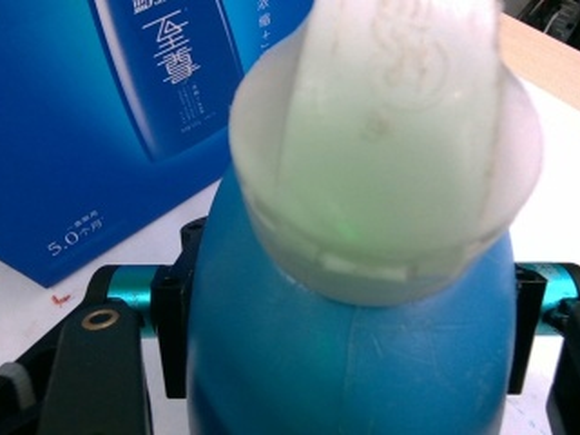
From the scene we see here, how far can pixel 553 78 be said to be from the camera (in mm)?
318

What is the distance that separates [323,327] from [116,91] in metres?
0.15

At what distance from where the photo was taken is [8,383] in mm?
66

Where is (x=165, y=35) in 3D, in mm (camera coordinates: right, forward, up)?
(-54, 170, 79)

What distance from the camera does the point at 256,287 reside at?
0.228 ft

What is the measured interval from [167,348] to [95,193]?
0.15 meters

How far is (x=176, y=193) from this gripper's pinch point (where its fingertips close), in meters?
0.16

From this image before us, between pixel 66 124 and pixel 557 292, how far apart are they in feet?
0.61

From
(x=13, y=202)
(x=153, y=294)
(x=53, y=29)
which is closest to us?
(x=153, y=294)

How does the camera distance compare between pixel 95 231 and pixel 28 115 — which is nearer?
pixel 28 115

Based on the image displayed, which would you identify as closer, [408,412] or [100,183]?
[408,412]

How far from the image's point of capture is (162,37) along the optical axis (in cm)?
17.0

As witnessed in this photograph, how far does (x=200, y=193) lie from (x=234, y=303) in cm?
20.2

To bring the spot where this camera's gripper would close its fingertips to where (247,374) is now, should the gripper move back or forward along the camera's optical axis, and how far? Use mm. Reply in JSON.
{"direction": "back", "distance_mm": 46}

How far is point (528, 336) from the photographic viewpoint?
8.4 cm

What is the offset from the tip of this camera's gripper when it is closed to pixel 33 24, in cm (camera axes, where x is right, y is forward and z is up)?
(-9.8, 2.4, 7.4)

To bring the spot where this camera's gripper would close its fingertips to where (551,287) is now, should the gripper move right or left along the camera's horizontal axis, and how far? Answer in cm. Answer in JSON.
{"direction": "right", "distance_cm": 4.9}

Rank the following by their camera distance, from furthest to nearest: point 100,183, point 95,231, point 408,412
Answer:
point 95,231
point 100,183
point 408,412

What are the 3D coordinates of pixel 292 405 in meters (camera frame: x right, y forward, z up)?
(0.000, 0.063, -0.030)

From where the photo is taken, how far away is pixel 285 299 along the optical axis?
6.7 centimetres

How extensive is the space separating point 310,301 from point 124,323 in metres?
0.03

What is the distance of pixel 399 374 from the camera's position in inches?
2.45

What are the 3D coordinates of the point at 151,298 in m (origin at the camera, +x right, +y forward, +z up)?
(-0.029, 0.082, -0.017)

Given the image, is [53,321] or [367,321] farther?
[53,321]

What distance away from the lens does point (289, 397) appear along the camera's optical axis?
63 mm

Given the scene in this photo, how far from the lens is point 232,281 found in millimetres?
72

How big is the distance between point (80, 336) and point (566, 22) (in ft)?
4.86
